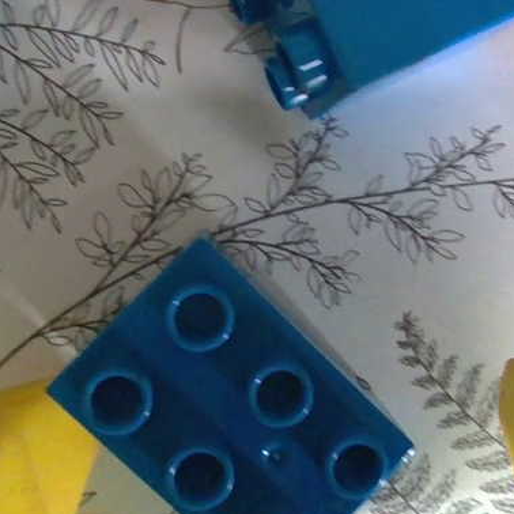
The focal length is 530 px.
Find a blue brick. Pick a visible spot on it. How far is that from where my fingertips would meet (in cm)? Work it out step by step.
Where the fingertips would meet: pixel (296, 390), depth ≈ 9.4 cm
Blue brick: pixel (204, 389), depth ≈ 7.9 cm
Forward = object depth − fingertip depth = 7.9 − 9.4 = -1.5 cm
Right of the fingertips ≈ -1.4 cm
Down from the fingertips ≈ -0.5 cm
Distance = √(forward² + right² + down²) = √((-1.5)² + (-1.4)² + (-0.5)²) = 2.1 cm
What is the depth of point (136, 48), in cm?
9.5
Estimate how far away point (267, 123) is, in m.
0.098
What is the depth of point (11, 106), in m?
0.092
